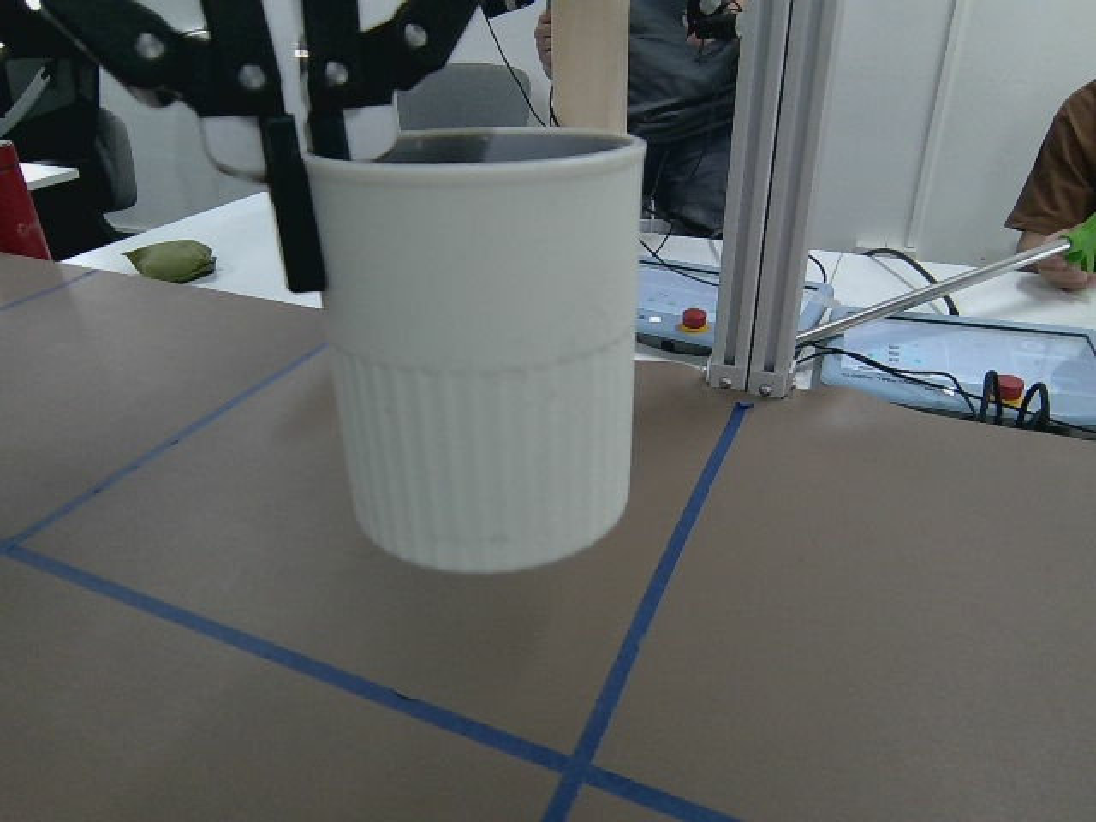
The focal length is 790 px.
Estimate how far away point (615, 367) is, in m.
0.243
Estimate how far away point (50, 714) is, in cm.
39.3
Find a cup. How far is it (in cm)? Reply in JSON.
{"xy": [482, 244], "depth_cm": 19.9}
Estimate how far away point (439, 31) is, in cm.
19.4
